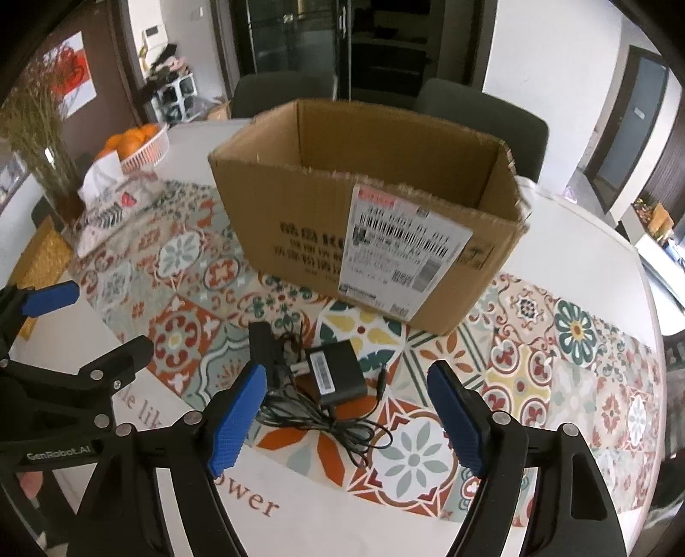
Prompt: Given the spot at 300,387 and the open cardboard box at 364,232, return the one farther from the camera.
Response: the spot at 300,387

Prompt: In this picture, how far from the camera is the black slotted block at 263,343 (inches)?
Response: 8.9 in

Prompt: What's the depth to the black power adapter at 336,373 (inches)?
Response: 8.2 in

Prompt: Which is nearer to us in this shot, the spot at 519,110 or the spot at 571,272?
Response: the spot at 571,272

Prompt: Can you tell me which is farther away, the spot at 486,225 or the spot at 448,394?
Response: the spot at 486,225

